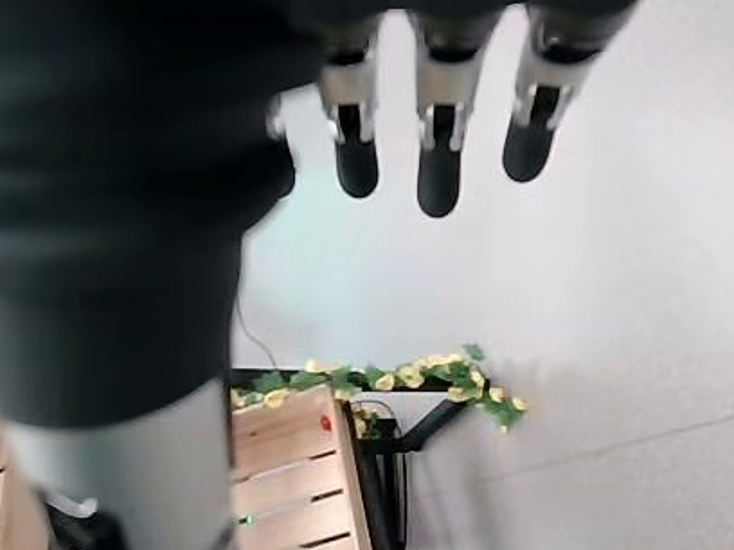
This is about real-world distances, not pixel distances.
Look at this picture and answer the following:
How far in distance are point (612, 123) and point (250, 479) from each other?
75.1 centimetres

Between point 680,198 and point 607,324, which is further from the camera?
point 607,324

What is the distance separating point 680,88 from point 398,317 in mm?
693

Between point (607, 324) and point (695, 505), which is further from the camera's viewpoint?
point (607, 324)

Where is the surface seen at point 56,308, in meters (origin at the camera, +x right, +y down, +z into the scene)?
(-0.037, 0.004, 0.069)

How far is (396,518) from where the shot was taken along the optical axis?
110.8 centimetres

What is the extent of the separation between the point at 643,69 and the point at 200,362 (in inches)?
35.24

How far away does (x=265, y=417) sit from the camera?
827 millimetres

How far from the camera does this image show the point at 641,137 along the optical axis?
806 mm

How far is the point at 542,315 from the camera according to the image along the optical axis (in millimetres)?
901

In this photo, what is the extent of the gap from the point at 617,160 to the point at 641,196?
72 millimetres

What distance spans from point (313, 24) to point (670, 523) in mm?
779

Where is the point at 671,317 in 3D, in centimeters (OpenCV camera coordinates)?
(38.4, 5.4, 71.9)

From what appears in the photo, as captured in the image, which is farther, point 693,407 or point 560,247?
point 560,247

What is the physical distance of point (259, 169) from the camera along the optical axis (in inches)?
2.80

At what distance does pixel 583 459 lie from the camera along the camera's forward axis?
789 millimetres

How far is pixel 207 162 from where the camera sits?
0.07 meters

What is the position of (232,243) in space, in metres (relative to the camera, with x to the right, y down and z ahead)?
(-0.017, -0.004, 0.074)

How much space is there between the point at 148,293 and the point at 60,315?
0.01m

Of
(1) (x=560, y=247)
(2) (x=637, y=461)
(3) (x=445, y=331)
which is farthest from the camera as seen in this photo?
(3) (x=445, y=331)

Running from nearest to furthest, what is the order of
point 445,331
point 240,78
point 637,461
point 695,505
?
point 240,78
point 695,505
point 637,461
point 445,331

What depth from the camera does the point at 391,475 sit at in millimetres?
1117

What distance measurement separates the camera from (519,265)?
969 mm
